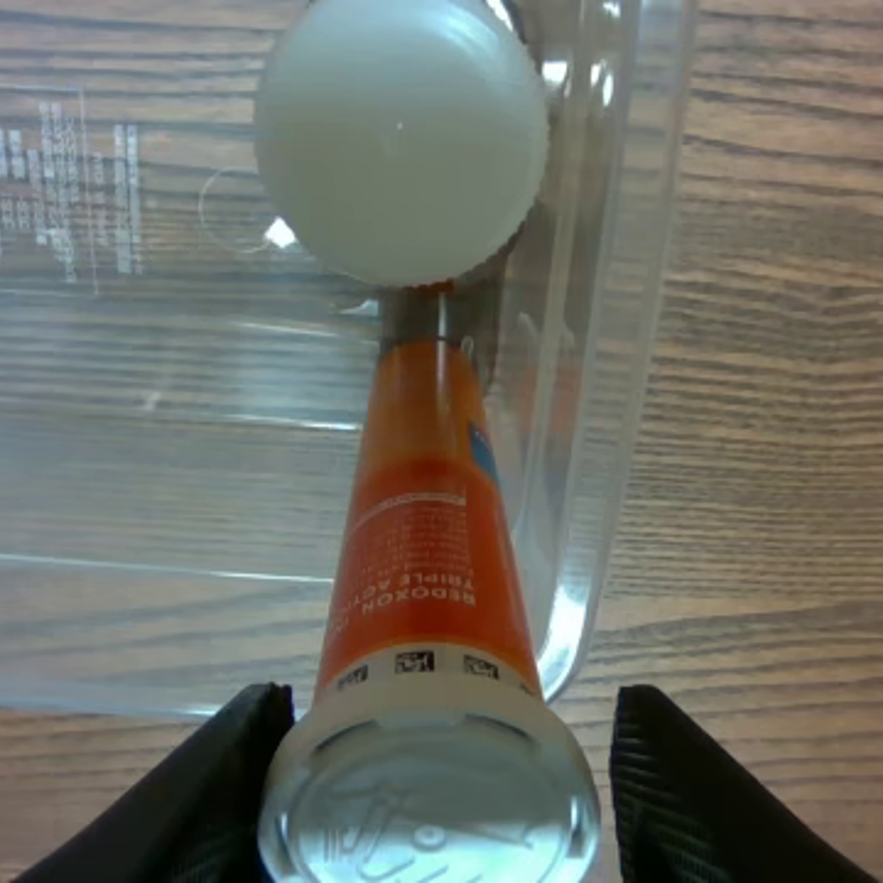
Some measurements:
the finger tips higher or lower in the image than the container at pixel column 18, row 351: lower
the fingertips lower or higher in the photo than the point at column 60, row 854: higher
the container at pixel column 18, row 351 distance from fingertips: 16.9cm
